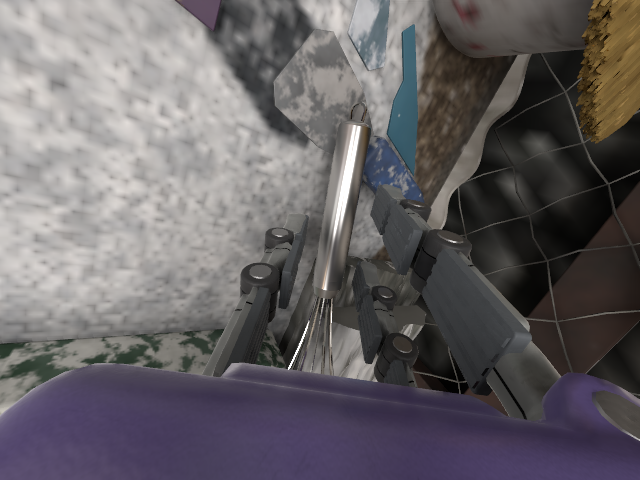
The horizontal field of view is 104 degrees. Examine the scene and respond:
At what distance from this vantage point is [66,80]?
101 mm

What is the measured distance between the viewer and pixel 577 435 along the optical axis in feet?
0.103

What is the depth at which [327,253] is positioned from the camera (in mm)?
162

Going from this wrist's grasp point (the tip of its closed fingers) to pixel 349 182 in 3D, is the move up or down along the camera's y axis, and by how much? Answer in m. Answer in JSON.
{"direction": "up", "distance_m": 0.040}

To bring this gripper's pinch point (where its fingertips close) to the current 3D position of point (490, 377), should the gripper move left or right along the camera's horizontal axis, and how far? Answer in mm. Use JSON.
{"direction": "right", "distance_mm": 27}

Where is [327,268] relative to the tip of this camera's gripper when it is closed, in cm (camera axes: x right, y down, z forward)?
(-0.4, 1.3, 1.6)

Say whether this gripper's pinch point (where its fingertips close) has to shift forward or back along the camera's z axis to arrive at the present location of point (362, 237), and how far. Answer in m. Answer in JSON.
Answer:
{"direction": "forward", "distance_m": 0.077}

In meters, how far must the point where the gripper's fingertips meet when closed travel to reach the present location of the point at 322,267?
0.023

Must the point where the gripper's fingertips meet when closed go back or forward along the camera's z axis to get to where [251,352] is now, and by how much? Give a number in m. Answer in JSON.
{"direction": "back", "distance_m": 0.073}

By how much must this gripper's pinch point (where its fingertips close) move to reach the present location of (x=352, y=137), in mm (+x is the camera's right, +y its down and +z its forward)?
(10, -66, 1)

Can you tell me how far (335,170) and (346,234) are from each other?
0.041 m

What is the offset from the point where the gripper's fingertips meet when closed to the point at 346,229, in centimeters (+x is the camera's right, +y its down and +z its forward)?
(0.8, -1.2, 1.3)

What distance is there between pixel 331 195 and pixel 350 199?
0.040 ft

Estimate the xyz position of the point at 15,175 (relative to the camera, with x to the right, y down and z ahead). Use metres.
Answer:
(-0.130, -0.028, 0.107)

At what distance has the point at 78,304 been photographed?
142 millimetres

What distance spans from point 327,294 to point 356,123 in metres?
0.108

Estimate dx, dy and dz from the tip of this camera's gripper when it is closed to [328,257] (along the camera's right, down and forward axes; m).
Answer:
(-0.004, 0.006, 0.015)

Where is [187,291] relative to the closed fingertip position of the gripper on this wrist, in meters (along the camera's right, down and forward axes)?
(-0.099, 0.030, 0.023)

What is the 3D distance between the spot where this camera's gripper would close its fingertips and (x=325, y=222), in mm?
23

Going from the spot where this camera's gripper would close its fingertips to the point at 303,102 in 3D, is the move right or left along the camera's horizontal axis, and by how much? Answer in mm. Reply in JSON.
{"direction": "left", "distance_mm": 19}
